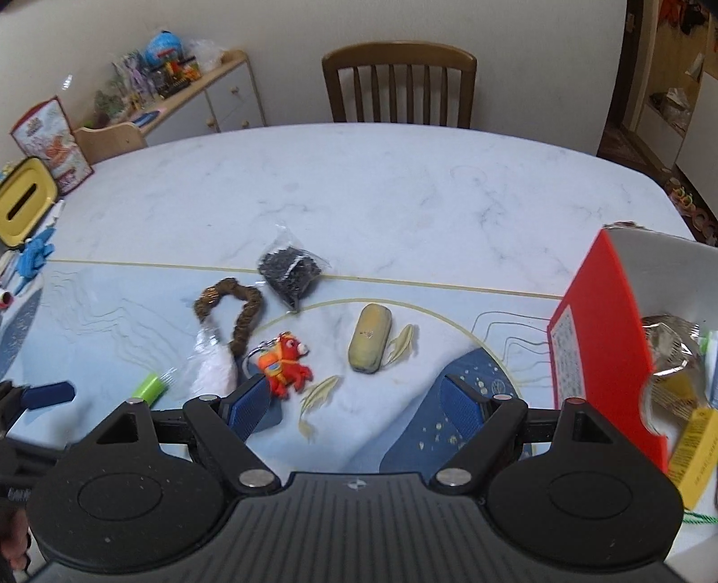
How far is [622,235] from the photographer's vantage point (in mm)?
152

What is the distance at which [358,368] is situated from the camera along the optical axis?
0.757 feet

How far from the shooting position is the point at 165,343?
26.8cm

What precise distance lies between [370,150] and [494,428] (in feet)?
1.346

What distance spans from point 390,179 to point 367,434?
28.0 centimetres

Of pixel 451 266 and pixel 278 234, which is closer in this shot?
pixel 451 266

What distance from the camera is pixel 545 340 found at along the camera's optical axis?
0.233 meters

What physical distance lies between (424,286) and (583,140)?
1185 mm

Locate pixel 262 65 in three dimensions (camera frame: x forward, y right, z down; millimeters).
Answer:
(938, -326, -821)

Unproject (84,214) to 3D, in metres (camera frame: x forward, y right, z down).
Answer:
(0.451, -0.496, -0.156)

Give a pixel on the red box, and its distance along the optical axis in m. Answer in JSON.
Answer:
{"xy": [601, 348], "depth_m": 0.148}

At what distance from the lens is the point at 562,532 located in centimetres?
3.6

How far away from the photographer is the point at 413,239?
0.309m

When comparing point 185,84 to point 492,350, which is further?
point 185,84

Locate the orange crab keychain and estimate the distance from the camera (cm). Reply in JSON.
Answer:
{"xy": [287, 364], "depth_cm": 23.1}

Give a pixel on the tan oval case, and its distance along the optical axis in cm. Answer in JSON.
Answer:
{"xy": [370, 343], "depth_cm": 23.1}

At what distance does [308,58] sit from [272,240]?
0.950m

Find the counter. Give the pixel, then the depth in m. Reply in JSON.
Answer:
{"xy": [359, 189], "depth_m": 0.363}

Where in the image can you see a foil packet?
(669,345)

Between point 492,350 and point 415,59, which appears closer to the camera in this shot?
point 492,350

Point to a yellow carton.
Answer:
(693,449)

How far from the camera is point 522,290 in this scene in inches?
10.34

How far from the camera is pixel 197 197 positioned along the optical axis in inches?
15.73
